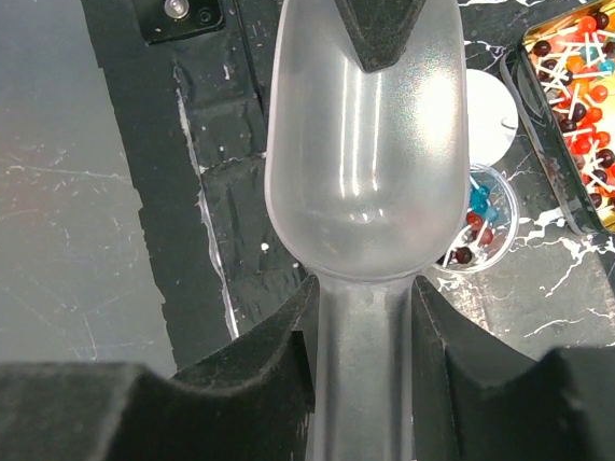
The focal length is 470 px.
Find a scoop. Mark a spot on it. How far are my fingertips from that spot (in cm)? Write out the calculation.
Where the fingertips would meet: pixel (367, 282), depth ≈ 14.9 cm
Scoop: pixel (367, 130), depth ≈ 12.4 cm
Forward = object depth - fingertip depth = 12.4 - 14.9 = -2.5 cm
Right of the fingertips ≈ 0.0 cm
Down from the fingertips ≈ -4.3 cm
Total distance = √(forward² + right² + down²) = √((-2.5)² + 0.0² + (-4.3)²) = 5.0 cm
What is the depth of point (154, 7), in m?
0.390
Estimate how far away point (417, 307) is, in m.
0.113
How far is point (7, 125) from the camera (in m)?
0.386
